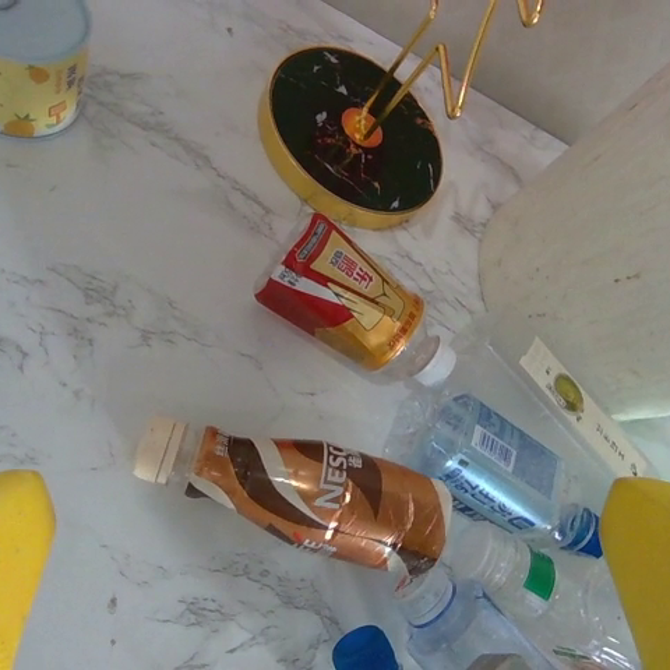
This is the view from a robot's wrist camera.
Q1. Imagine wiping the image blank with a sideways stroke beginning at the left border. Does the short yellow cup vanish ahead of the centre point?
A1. Yes.

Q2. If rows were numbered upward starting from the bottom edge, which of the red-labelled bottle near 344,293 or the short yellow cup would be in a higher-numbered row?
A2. The short yellow cup.

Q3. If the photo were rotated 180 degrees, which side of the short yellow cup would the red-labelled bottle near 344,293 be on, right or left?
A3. Left.

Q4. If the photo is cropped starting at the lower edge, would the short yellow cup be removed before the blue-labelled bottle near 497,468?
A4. No.

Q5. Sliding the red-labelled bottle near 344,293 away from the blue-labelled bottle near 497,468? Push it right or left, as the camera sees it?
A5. Left.

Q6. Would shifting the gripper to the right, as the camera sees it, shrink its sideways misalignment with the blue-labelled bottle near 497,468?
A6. Yes.

